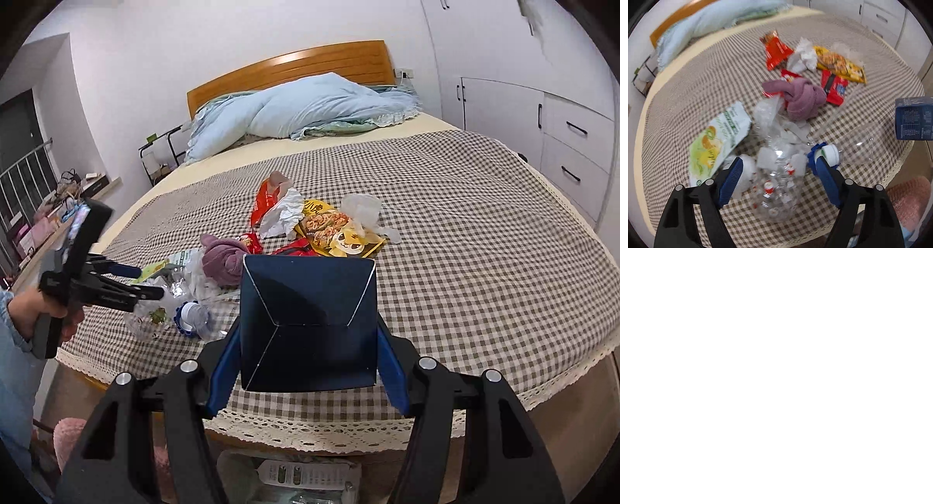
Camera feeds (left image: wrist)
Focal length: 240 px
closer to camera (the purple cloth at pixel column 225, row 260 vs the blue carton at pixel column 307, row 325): blue carton
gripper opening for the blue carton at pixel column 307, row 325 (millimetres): 63
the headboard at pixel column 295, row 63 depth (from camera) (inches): 57
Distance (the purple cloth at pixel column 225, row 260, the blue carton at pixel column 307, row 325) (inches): 11
